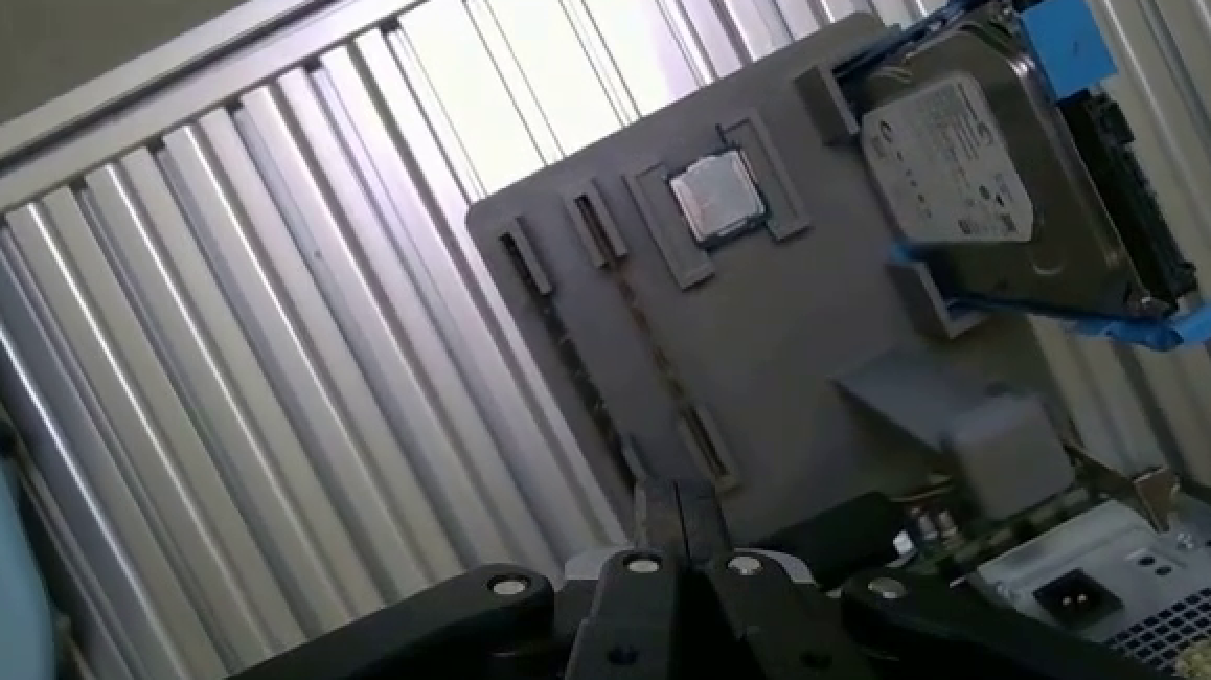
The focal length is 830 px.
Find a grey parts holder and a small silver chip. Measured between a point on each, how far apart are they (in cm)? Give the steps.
Grey parts holder: pixel (687, 350), depth ≈ 37.2 cm
Small silver chip: pixel (714, 189), depth ≈ 35.8 cm
Difference in the image plane ≈ 7.2 cm
Depth difference = 37.2 − 35.8 = 1.4 cm
Straight-line distance = √(difference in the image plane² + depth difference²) = √(7.2² + 1.4²) = 7.3 cm
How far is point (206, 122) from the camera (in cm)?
37.3
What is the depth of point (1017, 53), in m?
0.227
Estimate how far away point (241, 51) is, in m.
0.376
